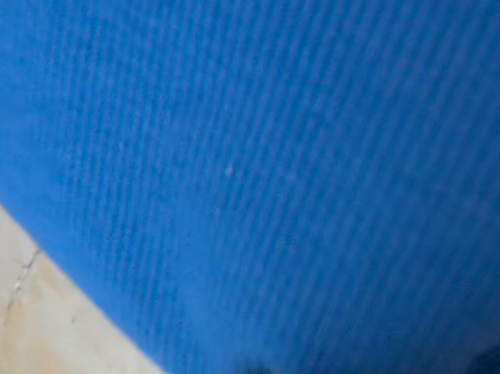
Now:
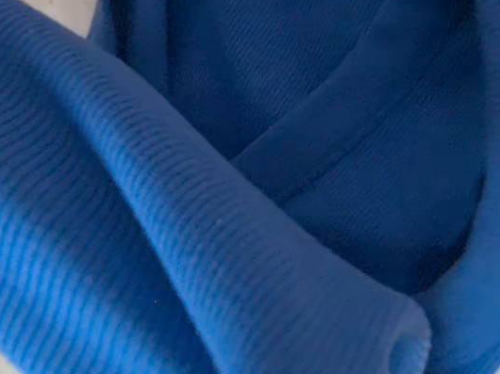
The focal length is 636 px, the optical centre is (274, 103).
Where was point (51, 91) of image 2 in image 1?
moved
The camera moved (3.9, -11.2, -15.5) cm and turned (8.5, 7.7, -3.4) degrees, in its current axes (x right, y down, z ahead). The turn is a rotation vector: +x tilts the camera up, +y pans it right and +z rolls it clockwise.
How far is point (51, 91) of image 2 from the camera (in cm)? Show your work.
In image 1: it moved, so can't triangulate
Depth ≈ 11.8 cm
